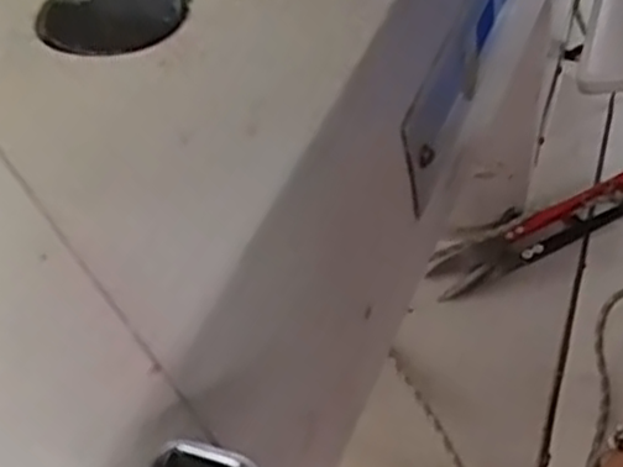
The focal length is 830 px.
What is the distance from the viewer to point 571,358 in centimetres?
33.5

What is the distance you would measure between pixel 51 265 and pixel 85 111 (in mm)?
24

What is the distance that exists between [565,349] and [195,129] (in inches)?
10.39

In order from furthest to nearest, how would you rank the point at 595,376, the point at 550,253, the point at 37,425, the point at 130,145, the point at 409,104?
the point at 550,253 → the point at 595,376 → the point at 409,104 → the point at 130,145 → the point at 37,425

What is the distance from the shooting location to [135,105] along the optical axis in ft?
0.36

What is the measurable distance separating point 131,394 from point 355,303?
0.05m

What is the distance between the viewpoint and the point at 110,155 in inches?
4.10

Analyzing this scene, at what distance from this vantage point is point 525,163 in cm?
35.0

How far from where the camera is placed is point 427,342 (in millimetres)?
342

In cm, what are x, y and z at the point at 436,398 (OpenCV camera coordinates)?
(5.0, 6.6, 32.7)

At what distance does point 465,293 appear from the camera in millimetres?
355

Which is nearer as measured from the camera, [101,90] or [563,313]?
[101,90]

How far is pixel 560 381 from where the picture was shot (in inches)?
12.88

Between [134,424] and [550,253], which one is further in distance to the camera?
[550,253]

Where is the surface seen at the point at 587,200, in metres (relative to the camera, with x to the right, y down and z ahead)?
(0.125, -0.015, 0.371)

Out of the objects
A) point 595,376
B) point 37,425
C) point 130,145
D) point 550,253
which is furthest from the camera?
point 550,253

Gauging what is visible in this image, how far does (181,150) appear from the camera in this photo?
0.11 metres

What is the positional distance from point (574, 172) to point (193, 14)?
1.053 feet

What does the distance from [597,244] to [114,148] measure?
1.009 ft

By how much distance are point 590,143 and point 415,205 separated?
282mm

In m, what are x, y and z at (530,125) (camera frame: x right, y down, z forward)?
(0.091, -0.045, 0.338)

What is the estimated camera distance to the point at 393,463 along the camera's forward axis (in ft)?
1.02

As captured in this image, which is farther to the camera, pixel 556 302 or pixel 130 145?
pixel 556 302
